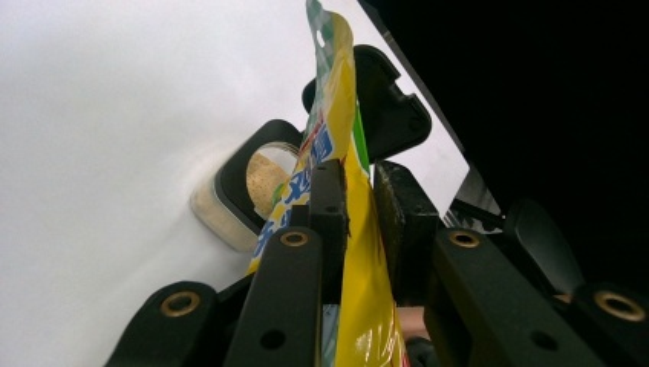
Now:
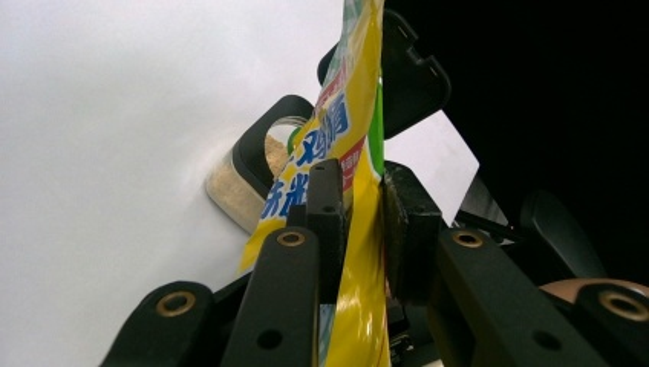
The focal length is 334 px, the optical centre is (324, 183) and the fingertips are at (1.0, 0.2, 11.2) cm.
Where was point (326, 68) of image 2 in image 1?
[312, 97]
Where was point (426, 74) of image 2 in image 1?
[408, 109]
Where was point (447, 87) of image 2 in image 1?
[430, 123]
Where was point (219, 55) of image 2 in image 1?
[208, 64]
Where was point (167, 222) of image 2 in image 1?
[153, 239]
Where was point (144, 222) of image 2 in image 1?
[130, 240]
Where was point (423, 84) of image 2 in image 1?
[406, 118]
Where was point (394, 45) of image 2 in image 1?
[374, 82]
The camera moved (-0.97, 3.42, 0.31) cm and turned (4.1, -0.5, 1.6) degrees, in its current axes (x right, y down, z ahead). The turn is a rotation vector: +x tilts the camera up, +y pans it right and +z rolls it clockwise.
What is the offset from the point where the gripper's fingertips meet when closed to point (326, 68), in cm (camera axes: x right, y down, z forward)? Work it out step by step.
Same point in image 1: (312, 97)
Lens distortion: small
Without the rotation = (312, 97) rotated by (-4.1, 0.5, -1.6) degrees = (313, 122)
Disparity in y = 122 - 68 = 54 px
Pixels from centre = 122 - 183 = -61 px
Depth = (focal length * move down - pixels from centre * move ahead) / disparity = (334 * 3.42 - (-61) * 0.31) / 54 = (1142.28 - (-18.91)) / 54 = 1161.19 / 54 = 21.5 cm
Right of the camera = (x - centre x) * depth / focal length = (326 - 324) * 21.5 / 334 = 0.1 cm
Down from the camera = (y - centre y) * depth / focal length = (68 - 183) * 21.5 / 334 = -7.4 cm
Offset = (right, down, depth) - fingertips = (0.1, -7.4, 21.5) - (1.0, 0.2, 11.2) = (-0.9, -7.6, 10.3) cm
Between the fingers? no
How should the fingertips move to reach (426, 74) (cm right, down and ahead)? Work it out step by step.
Same point in image 1: (408, 109)
Lens distortion: small
Without the rotation = (408, 109) rotated by (-4.1, 0.5, -1.6) degrees = (408, 131)
Disparity in y = 131 - 74 = 57 px
Pixels from centre = 131 - 183 = -52 px
Depth = (focal length * move down - pixels from centre * move ahead) / disparity = (334 * 3.42 - (-52) * 0.31) / 57 = (1142.28 - (-16.12)) / 57 = 1158.4 / 57 = 20.3 cm
Right of the camera = (x - centre x) * depth / focal length = (426 - 324) * 20.3 / 334 = 6.2 cm
Down from the camera = (y - centre y) * depth / focal length = (74 - 183) * 20.3 / 334 = -6.6 cm
Offset = (right, down, depth) - fingertips = (6.2, -6.6, 20.3) - (1.0, 0.2, 11.2) = (5.2, -6.8, 9.1) cm
Between the fingers? no
